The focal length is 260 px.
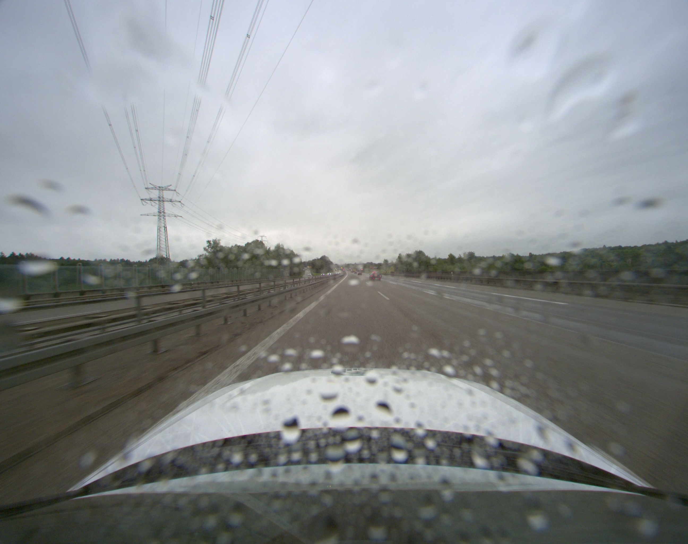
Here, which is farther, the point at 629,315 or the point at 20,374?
the point at 629,315

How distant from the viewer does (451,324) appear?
7490 millimetres

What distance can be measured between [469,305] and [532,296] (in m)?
6.35

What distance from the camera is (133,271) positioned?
2992 centimetres

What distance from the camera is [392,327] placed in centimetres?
713

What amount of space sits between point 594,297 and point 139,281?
4194 centimetres

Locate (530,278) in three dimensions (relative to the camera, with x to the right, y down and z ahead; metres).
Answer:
(15.87, 0.68, 22.49)

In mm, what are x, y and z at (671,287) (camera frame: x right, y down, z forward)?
(14523, 763, 11590)

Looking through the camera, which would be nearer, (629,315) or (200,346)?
(200,346)

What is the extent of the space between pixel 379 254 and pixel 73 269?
3652cm

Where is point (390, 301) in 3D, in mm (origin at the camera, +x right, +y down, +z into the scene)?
(2248, 1650, 13736)

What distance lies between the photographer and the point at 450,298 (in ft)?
48.4

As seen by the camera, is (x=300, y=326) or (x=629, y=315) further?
(x=629, y=315)

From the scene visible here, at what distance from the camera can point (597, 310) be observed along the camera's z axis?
973 cm

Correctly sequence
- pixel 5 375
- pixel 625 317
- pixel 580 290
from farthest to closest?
pixel 580 290 → pixel 625 317 → pixel 5 375

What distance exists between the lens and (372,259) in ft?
144

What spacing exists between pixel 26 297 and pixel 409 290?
98.2 feet

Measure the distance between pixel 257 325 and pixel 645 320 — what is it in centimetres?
1165

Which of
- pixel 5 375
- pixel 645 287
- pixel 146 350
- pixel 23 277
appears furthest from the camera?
pixel 23 277

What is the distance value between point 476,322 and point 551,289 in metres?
15.7

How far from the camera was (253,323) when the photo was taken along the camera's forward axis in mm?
7622

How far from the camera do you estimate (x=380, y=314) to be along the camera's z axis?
9559mm

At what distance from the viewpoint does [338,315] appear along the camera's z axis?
9.33m
